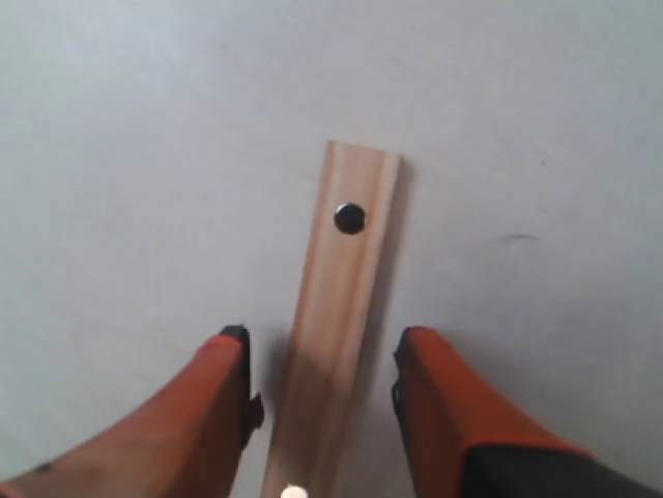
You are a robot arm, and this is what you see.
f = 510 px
Tell me how much farther the gripper must advance to line up with the pale wooden stick near (346, 258).
Answer:
9 mm.
How far is the pale wooden stick near (346, 258) laterally from where the fingertips are?
Answer:
Right: 5 mm.
